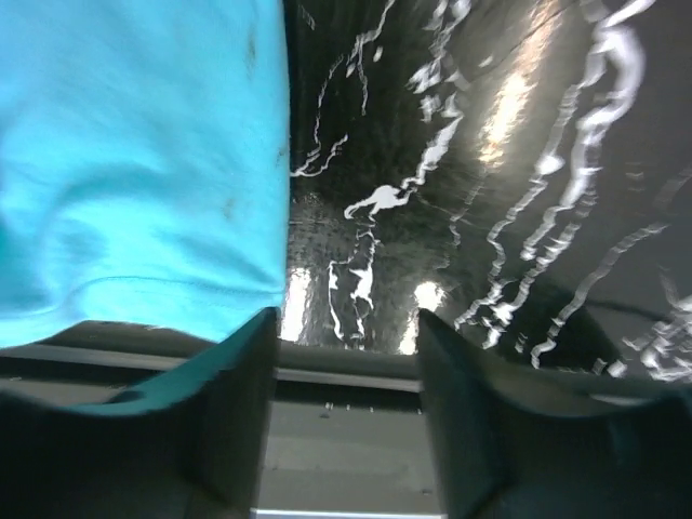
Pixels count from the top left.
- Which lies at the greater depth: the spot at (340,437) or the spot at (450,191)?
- The spot at (340,437) is the farther one.
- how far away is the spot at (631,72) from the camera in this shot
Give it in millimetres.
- I'd say 126mm.
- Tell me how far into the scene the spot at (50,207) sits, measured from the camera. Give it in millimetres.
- The camera is 133mm from the spot at (50,207).
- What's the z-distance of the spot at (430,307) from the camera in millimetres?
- It's roughly 182mm from the lens.
